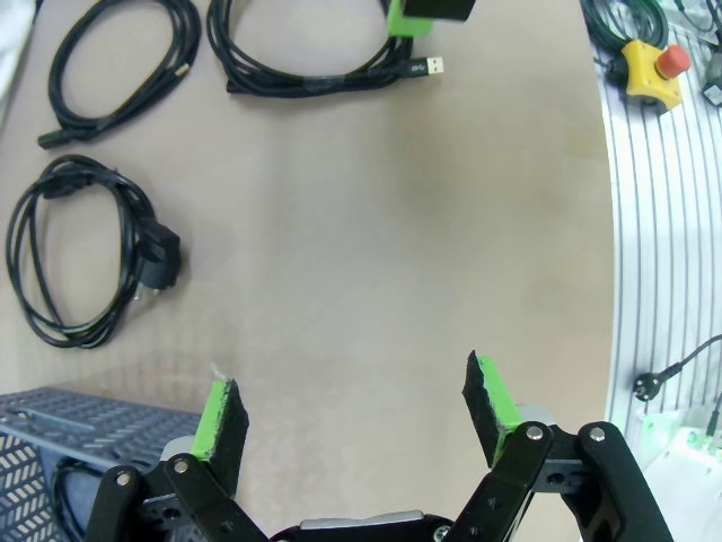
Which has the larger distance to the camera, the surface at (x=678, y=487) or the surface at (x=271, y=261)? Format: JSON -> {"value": "surface at (x=678, y=487)"}
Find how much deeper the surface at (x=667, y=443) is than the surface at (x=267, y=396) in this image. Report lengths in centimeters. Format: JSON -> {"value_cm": 11.5}
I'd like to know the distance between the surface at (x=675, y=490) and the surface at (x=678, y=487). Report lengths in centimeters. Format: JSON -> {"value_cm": 0.6}
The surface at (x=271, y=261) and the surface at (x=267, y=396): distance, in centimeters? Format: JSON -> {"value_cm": 9.8}
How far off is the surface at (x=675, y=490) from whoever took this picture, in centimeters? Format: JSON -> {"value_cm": 33.9}
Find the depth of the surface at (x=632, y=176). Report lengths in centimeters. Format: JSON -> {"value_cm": 42.6}
